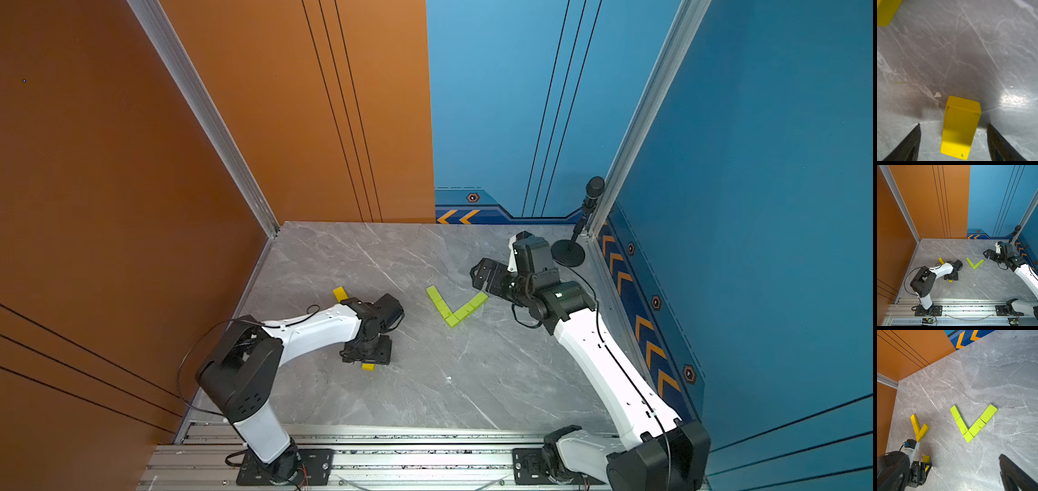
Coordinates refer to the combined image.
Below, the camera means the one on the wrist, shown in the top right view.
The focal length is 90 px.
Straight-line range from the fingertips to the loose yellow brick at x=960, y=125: 18mm.
